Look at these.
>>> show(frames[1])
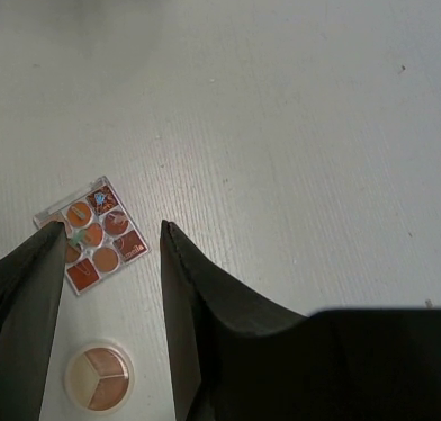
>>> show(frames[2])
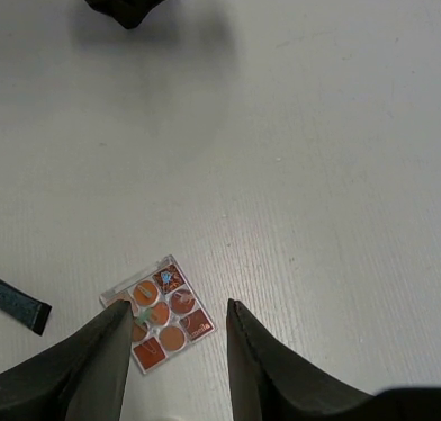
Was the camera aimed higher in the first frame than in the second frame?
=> no
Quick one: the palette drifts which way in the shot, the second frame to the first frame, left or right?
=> left
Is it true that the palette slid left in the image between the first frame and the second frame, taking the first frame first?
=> no
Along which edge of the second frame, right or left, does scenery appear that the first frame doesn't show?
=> left
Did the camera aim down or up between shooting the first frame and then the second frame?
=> up
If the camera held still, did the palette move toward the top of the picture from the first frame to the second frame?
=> no
